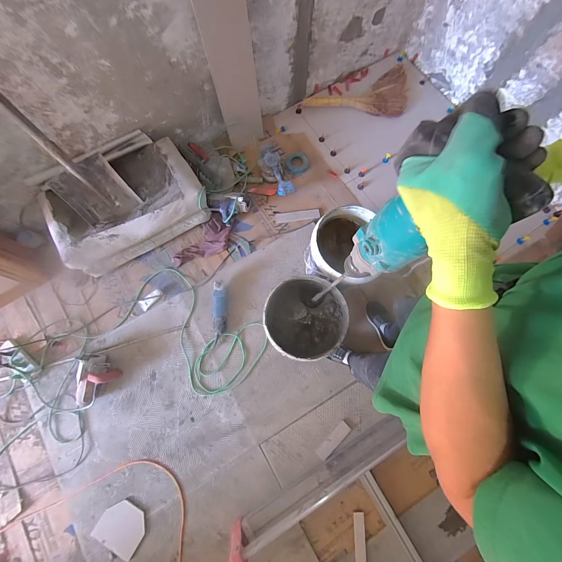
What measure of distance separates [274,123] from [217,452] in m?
1.690

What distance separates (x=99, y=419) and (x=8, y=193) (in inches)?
37.97

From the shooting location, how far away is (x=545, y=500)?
0.165m

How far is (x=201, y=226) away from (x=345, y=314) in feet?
2.801

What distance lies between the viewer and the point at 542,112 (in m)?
1.251

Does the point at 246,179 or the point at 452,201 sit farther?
the point at 246,179

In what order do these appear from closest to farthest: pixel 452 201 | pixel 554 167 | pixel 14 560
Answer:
pixel 452 201 < pixel 554 167 < pixel 14 560

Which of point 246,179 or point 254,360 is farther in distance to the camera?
point 246,179

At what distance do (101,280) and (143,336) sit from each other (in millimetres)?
329

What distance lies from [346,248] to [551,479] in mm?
1047

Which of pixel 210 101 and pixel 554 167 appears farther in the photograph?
pixel 210 101

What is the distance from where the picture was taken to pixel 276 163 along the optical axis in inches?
53.26

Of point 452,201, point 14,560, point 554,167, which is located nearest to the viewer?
point 452,201

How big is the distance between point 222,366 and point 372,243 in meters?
1.003

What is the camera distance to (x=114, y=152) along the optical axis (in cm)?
113.9

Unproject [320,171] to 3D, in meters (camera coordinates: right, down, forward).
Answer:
(0.222, -0.614, 1.474)

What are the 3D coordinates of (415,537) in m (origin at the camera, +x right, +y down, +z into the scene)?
(0.516, 0.987, 1.012)

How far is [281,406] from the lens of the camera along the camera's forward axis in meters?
1.164

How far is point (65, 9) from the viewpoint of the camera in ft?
2.367

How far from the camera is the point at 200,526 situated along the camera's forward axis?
1012 millimetres

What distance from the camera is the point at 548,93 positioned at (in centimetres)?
120.6

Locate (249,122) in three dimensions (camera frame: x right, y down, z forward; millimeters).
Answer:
(-167, -846, 1402)

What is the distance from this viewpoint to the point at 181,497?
1.040 meters
